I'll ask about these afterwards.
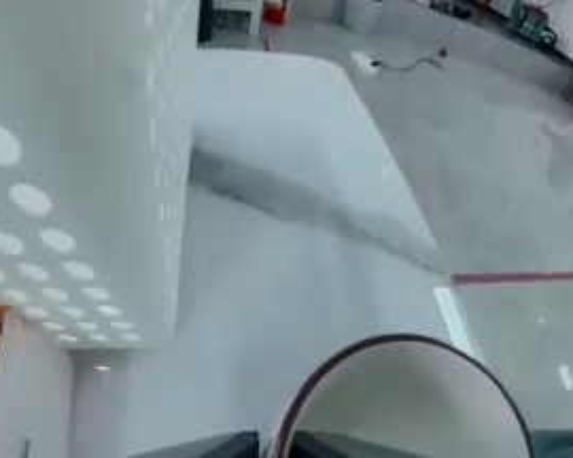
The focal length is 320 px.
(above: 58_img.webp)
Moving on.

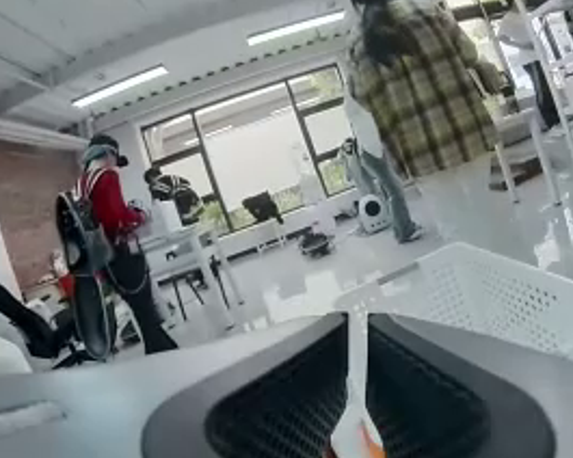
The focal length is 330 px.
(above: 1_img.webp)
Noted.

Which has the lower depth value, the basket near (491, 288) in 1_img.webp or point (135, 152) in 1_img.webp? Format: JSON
{"estimate": "basket near (491, 288) in 1_img.webp"}
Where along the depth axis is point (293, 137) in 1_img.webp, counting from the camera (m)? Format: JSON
{"estimate_m": 4.86}
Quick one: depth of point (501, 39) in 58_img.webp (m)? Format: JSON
{"estimate_m": 2.39}
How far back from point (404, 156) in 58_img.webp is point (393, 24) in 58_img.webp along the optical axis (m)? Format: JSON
{"estimate_m": 1.05}
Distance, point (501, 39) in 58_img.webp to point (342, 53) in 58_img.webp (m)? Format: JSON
{"estimate_m": 1.74}
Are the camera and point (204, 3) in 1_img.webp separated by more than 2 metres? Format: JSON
{"estimate": true}
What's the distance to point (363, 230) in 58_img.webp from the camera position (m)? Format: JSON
{"estimate_m": 0.28}
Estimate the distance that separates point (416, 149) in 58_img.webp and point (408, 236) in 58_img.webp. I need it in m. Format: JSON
{"estimate_m": 1.18}
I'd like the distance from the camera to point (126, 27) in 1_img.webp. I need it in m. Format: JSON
{"estimate_m": 2.91}
